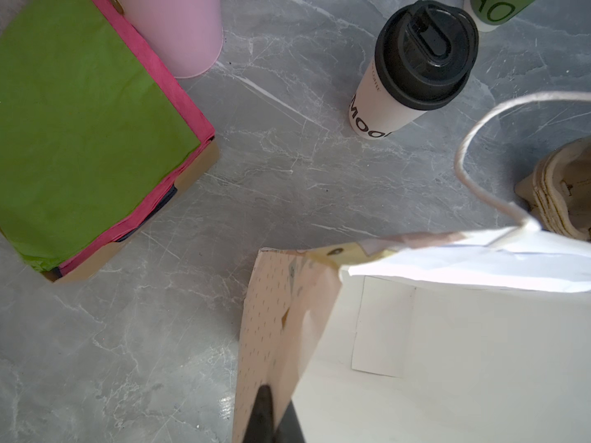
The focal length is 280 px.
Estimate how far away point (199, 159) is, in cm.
28.5
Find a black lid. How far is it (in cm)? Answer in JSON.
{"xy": [427, 42], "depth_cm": 23.6}
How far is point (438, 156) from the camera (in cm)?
36.8
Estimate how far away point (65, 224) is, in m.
0.27
